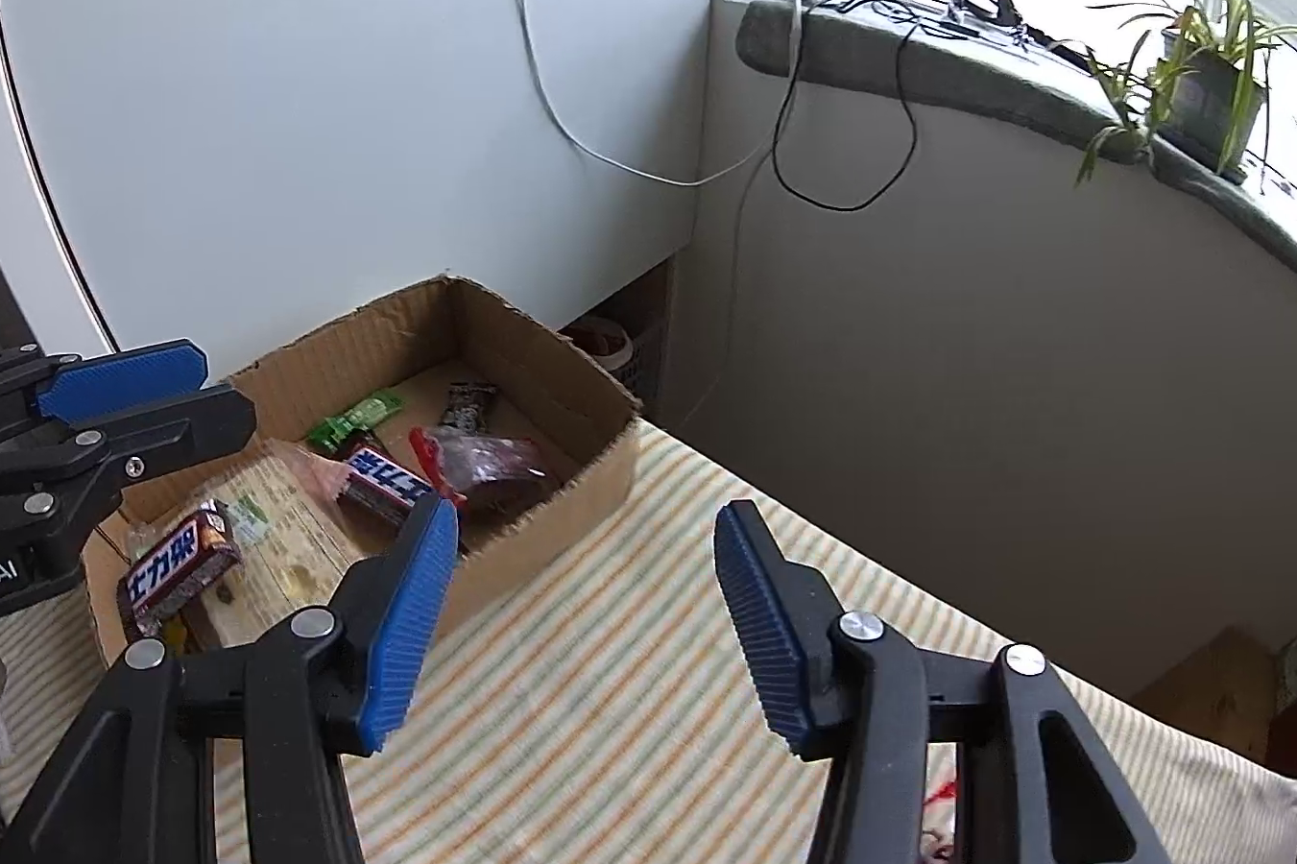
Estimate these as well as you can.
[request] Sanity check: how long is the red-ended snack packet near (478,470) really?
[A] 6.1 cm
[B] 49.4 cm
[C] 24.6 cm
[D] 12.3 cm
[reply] [A] 6.1 cm
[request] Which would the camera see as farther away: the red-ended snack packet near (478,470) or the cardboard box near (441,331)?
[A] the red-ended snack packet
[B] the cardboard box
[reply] [B] the cardboard box
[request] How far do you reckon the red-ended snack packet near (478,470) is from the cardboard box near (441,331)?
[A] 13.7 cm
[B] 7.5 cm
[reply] [A] 13.7 cm
